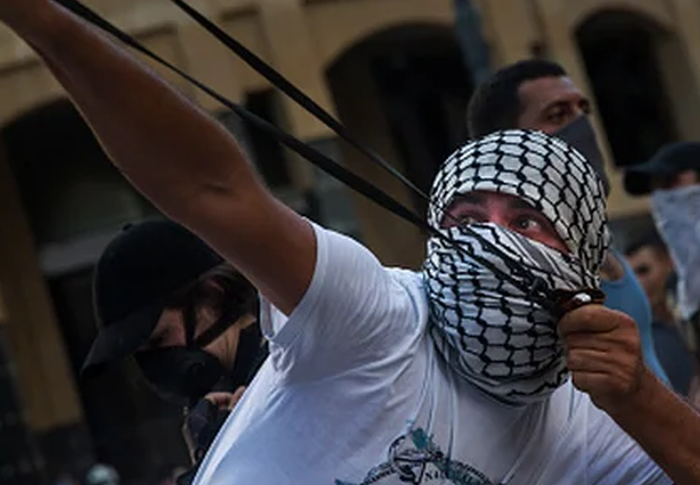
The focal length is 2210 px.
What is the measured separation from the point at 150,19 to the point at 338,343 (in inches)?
839

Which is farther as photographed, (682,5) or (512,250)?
(682,5)

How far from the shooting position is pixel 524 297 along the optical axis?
2841mm

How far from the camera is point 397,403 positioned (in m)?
2.89

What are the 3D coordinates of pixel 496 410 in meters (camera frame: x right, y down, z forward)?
(0.20, 0.23, 3.02)

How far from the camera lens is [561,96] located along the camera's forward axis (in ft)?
18.4

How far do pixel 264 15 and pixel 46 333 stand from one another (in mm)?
4451

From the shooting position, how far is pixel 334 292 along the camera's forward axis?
9.09ft

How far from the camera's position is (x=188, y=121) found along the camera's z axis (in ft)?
8.51

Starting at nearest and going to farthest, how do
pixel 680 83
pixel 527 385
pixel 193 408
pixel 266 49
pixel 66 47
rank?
pixel 66 47 < pixel 527 385 < pixel 193 408 < pixel 266 49 < pixel 680 83

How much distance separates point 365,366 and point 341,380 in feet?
0.12

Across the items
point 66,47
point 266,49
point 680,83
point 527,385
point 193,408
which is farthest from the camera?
point 680,83

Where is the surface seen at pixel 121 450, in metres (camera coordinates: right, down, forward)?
(-2.60, 2.37, 25.20)

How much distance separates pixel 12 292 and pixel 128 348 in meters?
21.7

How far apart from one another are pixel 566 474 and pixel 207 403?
2.16 feet

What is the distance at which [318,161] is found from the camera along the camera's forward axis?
9.11 ft

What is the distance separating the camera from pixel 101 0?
77.5 feet

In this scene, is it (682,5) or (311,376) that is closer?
(311,376)

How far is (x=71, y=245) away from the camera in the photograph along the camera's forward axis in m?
25.2

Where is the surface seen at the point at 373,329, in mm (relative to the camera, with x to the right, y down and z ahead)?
(30, 113, 2847)

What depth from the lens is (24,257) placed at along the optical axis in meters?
25.1

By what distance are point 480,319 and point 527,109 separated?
2.78m
